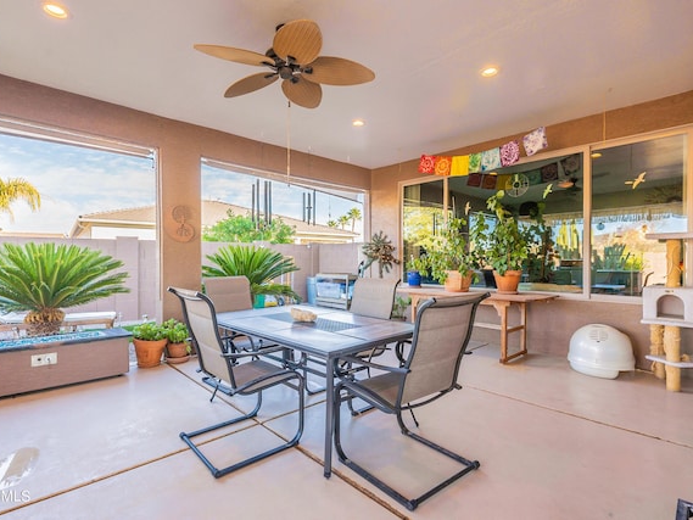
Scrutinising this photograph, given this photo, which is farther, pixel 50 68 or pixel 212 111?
pixel 212 111

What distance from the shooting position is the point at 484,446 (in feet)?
7.38

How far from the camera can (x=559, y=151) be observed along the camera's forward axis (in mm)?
4365

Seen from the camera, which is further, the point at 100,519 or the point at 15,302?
the point at 15,302

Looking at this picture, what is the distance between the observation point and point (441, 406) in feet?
9.32

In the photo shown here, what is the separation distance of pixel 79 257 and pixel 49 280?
312 mm

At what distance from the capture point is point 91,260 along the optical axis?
3391 mm

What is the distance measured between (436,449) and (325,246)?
5.35 metres

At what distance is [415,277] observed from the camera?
547cm

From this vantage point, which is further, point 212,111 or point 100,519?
point 212,111

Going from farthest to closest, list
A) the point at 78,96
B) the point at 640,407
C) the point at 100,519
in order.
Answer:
1. the point at 78,96
2. the point at 640,407
3. the point at 100,519

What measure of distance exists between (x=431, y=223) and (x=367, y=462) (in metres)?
4.18

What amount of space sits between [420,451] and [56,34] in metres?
3.76

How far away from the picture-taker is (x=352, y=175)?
6.07m

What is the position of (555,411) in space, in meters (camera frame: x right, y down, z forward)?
(1.60, 1.16, 2.80)

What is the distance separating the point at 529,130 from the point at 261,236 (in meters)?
6.00

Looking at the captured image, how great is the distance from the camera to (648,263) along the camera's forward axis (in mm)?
3861

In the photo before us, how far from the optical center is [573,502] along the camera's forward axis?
1.75m

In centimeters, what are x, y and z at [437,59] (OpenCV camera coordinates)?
(72, -160, 287)

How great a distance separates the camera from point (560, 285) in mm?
4410

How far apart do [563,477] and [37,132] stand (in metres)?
4.99

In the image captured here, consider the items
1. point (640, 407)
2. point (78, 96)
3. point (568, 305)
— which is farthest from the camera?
point (568, 305)

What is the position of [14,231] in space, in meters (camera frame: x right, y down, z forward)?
(-5.04, -0.43, 5.18)
